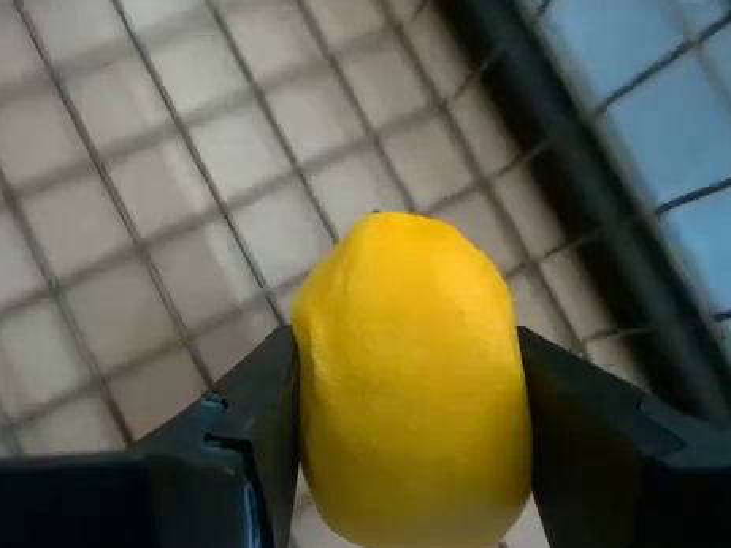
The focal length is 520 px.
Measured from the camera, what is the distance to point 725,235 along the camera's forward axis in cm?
17.4

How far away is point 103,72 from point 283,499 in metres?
0.14

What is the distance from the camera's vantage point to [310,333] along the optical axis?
93 millimetres

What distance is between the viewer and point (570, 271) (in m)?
0.17

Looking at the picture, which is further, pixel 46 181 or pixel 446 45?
pixel 446 45

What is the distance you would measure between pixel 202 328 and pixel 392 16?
11.7 cm

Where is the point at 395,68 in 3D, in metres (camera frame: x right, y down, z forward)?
(0.010, -0.067, 0.168)

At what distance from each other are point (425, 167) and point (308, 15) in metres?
0.06

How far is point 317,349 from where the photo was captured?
90mm

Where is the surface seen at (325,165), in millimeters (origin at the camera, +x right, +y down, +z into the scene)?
(-12, -34, 160)

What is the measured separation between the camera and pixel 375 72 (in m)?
0.17

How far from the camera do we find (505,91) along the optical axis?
0.547 ft

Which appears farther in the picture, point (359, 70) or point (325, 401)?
point (359, 70)

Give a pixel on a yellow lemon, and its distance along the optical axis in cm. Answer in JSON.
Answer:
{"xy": [411, 365], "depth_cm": 8.7}

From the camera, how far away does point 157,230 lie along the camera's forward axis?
14.9cm

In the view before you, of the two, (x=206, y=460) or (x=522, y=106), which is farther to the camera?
(x=522, y=106)

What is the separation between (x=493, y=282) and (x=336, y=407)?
3.7cm

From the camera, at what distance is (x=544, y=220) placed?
170 millimetres
